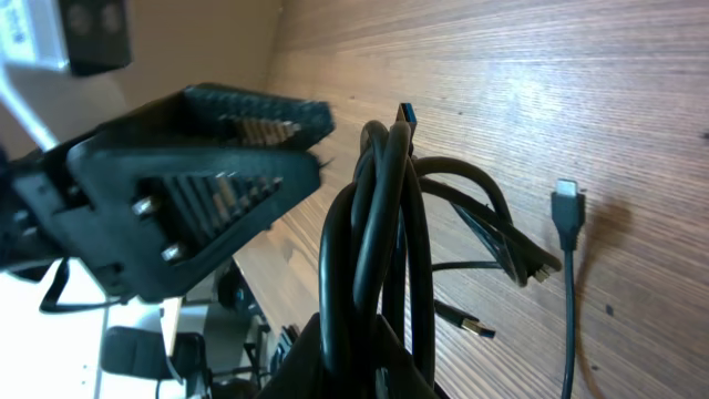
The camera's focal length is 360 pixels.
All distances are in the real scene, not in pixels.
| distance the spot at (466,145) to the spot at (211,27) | 653 mm |
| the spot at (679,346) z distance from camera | 211 mm |
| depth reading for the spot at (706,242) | 206 mm |
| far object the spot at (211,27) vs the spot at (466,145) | The spot at (211,27) |
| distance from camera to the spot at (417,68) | 423 mm |
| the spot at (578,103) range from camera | 270 mm |
